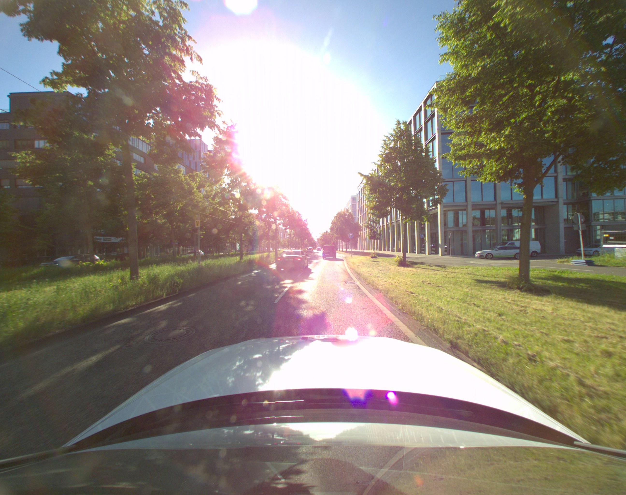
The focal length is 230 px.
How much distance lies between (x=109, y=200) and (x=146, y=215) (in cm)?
859

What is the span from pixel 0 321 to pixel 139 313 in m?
2.04

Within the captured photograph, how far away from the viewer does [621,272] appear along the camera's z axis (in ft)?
33.1

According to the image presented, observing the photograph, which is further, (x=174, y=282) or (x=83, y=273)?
(x=83, y=273)

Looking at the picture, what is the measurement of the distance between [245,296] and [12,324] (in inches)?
177

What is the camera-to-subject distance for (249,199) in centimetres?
1473

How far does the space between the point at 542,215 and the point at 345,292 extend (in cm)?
4226

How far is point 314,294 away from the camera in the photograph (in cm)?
753

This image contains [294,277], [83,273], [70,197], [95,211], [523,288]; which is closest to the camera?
[523,288]

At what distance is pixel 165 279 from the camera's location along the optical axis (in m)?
7.71

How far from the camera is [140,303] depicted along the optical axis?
19.3 ft

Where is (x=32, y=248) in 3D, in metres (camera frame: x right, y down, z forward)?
(-52.13, 0.34, 42.86)

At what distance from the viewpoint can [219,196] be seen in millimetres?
15010

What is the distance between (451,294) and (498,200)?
35.1 m

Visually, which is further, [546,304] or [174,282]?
[174,282]

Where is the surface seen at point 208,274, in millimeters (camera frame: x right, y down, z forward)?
(-4597, 1191, 9842)

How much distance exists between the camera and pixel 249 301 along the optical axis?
6.56 meters

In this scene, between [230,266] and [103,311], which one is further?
[230,266]

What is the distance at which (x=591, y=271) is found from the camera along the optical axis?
1081 cm

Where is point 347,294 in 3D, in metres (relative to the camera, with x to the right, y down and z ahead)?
(0.95, 1.55, 7.53)

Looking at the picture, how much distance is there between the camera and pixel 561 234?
31.9 meters

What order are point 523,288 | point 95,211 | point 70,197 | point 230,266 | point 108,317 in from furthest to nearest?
1. point 95,211
2. point 70,197
3. point 230,266
4. point 523,288
5. point 108,317

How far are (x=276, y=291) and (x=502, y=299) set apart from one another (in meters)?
6.29
